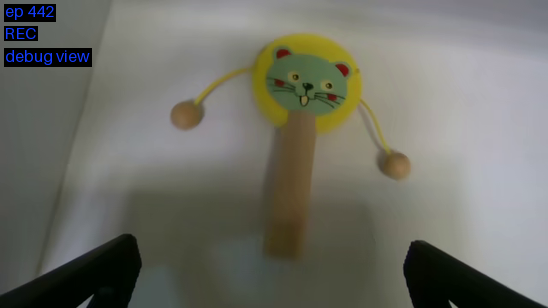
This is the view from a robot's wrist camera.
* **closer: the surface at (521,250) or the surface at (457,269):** surface at (457,269)
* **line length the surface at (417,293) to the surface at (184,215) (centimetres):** 10
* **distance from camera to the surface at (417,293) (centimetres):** 9
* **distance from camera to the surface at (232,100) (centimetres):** 15
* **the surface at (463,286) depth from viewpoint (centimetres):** 7
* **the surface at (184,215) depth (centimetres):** 14
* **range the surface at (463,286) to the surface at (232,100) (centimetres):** 12
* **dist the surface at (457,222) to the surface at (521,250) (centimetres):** 4
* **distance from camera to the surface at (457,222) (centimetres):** 15
